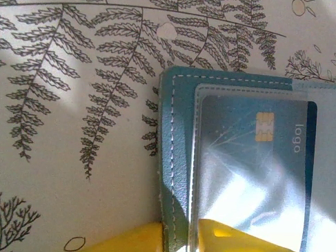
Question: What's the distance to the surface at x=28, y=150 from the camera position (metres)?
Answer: Approximately 0.076 metres.

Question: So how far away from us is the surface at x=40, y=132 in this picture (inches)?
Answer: Approximately 3.0 inches.

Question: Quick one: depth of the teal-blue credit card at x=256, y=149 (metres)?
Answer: Approximately 0.099 metres.

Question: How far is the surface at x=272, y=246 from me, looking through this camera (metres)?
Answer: Approximately 0.069 metres.

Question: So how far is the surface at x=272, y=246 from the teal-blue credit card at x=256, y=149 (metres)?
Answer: Approximately 0.038 metres.

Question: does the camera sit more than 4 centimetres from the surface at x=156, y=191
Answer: Yes.

